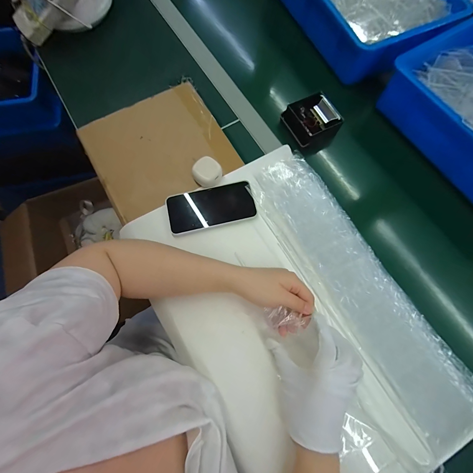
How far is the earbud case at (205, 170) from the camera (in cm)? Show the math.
Opposite edges: (207, 156), (207, 187)
True size parallel to the image plane ≈ 5.7 cm
Size in the image = 187 - 156 = 31 px
Focal length ≈ 230 px
Distance = focal length · true size / size in the image = 230 · 5.7 / 31 = 42.3 cm
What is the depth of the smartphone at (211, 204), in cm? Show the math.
Opposite edges: (168, 216), (253, 197)
True size parallel to the image plane ≈ 15.3 cm
Size in the image = √((253 - 168)² + (216 - 197)²) = 87 px
Distance = focal length · true size / size in the image = 230 · 15.3 / 87 = 40.4 cm
